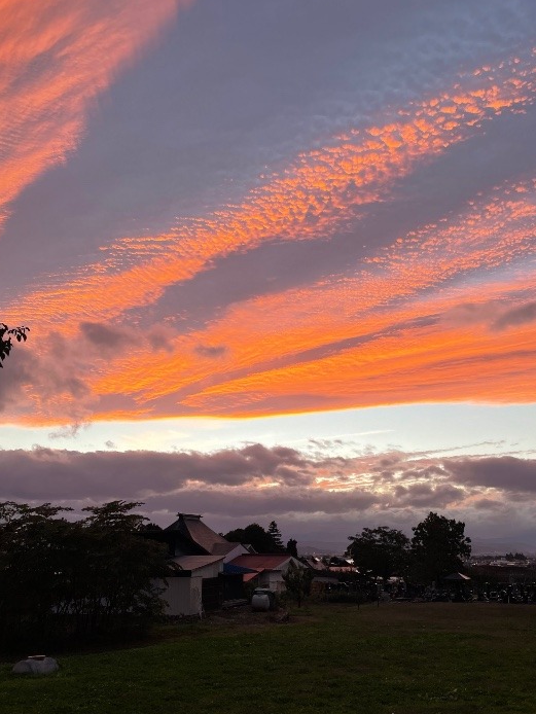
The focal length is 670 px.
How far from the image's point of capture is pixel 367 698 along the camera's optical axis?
1844 cm

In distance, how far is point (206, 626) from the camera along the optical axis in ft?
130

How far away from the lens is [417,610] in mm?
47150

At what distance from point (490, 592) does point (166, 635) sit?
35.7 m

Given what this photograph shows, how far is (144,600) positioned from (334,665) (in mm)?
15188

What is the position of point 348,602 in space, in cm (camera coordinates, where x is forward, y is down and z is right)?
(5869, 2192, 716)

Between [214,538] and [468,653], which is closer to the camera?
[468,653]

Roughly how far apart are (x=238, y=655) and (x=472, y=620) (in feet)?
61.2

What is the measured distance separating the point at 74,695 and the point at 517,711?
1277 centimetres

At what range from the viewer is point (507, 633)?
3215 centimetres

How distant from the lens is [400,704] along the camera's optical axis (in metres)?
17.6

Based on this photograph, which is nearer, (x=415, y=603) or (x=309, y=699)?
(x=309, y=699)

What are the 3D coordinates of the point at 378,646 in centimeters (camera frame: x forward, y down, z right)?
(2798, 1237, 469)

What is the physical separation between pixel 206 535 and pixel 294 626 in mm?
23965

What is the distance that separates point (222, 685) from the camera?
20.7m

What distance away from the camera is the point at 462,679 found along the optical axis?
2036 cm

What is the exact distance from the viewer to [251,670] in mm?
23132

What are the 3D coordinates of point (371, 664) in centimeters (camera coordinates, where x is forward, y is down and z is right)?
(2376, 1114, 376)

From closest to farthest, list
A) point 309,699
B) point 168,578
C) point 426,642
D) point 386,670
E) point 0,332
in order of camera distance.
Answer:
point 0,332
point 309,699
point 386,670
point 426,642
point 168,578

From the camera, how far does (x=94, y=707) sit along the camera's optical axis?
60.6 ft

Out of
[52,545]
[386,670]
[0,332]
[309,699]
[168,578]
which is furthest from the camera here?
[168,578]

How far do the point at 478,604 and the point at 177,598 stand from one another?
24.2m

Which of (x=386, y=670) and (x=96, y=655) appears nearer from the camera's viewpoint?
(x=386, y=670)
